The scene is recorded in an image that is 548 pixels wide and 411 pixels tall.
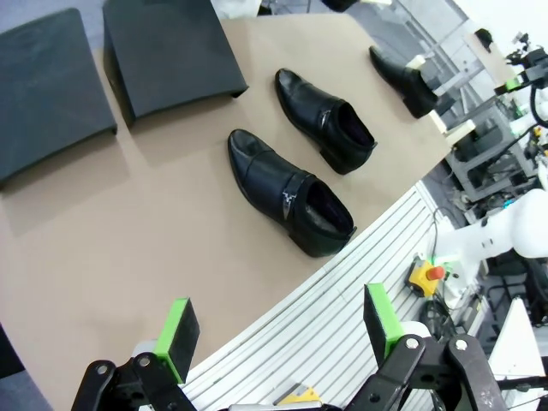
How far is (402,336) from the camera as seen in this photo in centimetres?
9.8

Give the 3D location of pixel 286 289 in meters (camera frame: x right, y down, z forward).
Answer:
(0.019, 0.131, 0.509)

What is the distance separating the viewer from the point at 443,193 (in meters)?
2.335

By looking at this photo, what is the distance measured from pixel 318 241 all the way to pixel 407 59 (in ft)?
11.111

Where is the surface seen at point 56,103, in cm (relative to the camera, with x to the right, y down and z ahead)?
(-31.8, -15.7, 35.5)

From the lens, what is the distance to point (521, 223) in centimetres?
60.5

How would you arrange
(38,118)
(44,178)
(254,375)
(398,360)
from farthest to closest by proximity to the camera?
(254,375), (44,178), (38,118), (398,360)

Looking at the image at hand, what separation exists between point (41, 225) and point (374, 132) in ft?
2.425

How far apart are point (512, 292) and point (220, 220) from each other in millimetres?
3101

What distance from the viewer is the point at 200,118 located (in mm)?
545

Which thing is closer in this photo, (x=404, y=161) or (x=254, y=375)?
(x=254, y=375)

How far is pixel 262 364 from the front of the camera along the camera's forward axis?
58.4cm

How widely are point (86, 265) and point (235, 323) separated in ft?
0.787

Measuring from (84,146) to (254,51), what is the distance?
0.437 m

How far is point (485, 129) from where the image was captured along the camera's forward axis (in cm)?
228.2

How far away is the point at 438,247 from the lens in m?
0.869

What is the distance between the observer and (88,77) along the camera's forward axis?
0.384m

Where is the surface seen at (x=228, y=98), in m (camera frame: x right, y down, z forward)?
(-0.092, -0.221, 0.584)

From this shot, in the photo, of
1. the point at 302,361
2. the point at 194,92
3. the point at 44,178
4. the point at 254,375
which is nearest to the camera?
the point at 44,178

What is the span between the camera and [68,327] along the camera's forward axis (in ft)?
1.139

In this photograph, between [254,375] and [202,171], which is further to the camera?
[254,375]

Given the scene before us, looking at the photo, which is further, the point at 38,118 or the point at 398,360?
the point at 38,118

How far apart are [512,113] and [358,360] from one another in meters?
2.639
